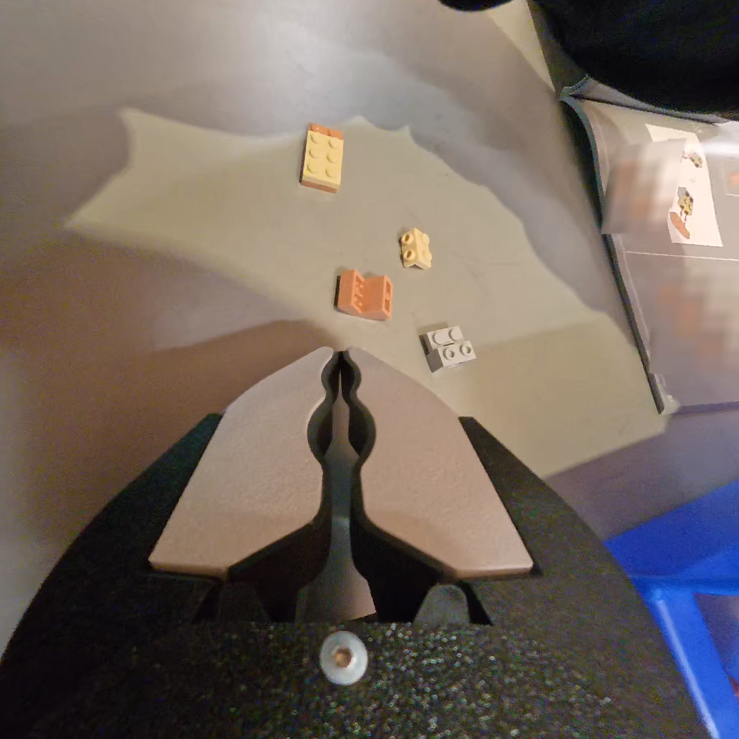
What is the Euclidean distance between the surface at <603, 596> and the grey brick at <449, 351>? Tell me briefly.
About 110 mm, straight-line.
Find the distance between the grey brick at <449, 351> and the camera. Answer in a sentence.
Its depth is about 164 mm.
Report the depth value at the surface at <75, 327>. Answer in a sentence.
I'd estimate 128 mm.
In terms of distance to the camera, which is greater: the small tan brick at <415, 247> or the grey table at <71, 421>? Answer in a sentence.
That would be the small tan brick.
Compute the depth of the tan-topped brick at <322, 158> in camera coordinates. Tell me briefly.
175 mm from the camera.
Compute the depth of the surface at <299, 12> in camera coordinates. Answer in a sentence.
It's 204 mm away.
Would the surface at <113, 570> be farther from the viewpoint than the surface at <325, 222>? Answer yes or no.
No
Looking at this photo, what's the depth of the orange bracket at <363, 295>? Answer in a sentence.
I'd say 165 mm.
